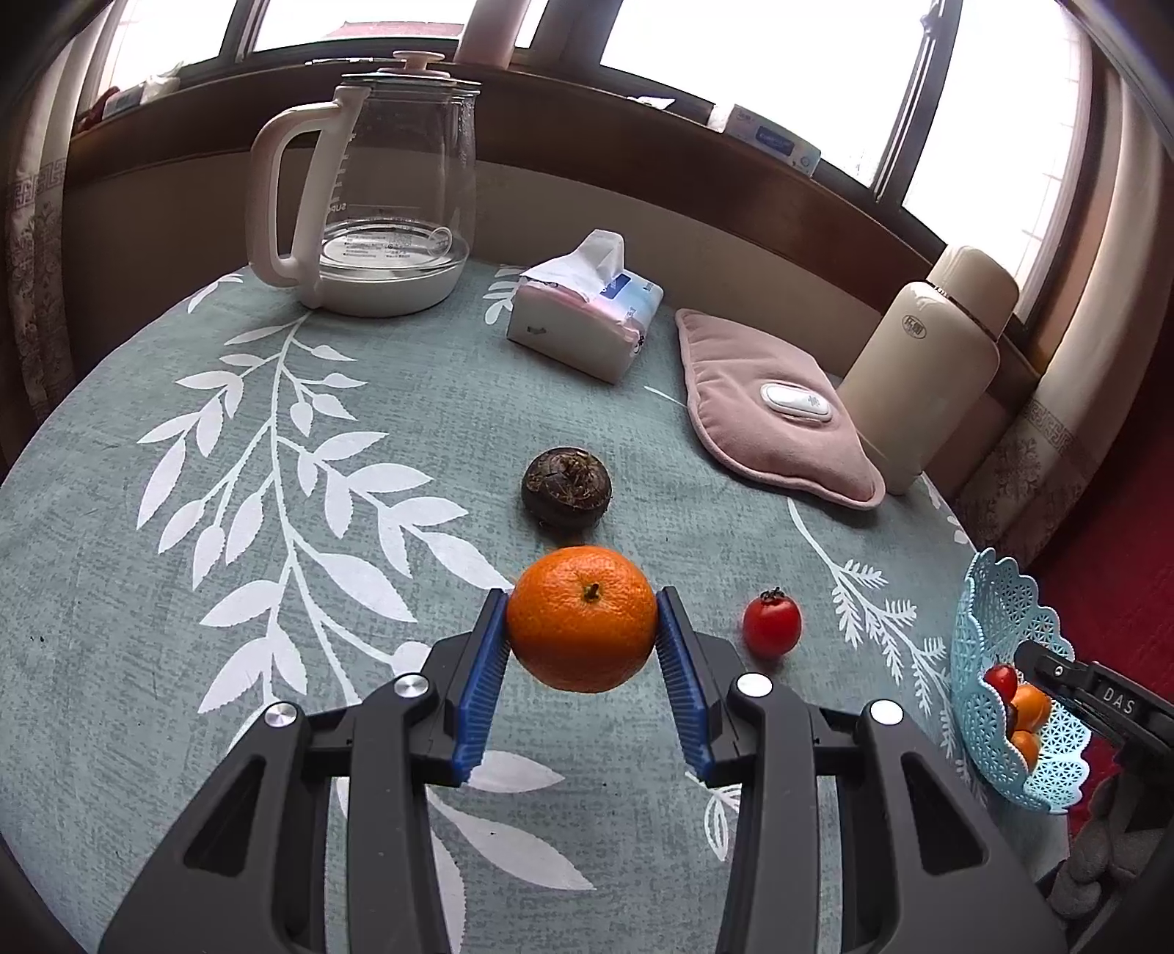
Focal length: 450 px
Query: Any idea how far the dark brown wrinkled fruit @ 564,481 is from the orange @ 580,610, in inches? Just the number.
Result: 4
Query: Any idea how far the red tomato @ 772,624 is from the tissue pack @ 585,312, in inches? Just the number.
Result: 9
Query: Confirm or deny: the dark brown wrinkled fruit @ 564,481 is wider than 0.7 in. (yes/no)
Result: Yes.
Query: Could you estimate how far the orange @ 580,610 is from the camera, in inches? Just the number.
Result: 4
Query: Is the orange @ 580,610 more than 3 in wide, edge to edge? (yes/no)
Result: No.
